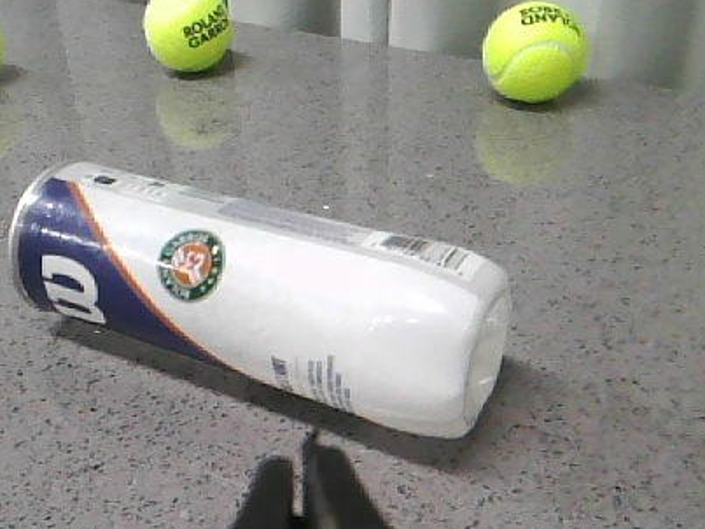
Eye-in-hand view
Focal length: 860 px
Measure the straight-line distance from the surface at (104, 505) to the can at (259, 298). [inches] Answer in JSON. Answer: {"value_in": 4}
Give the range difference of the surface at (212, 148) relative to the can at (259, 298). [inches] Answer in JSON. Answer: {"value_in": 10}
Can you measure the surface at (527, 515) to the surface at (509, 256)? [inches] Answer in JSON. Answer: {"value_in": 7}
Tell me how far into the scene the surface at (527, 515) sits, measured from the camera. [inches] Answer in JSON. Answer: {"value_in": 12}
Could you estimate how far the surface at (464, 25) is from the camera? [inches] Answer in JSON. Answer: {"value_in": 28}
What's the z-distance of the surface at (119, 407) from the camera? [inches] Answer in JSON. Answer: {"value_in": 14}
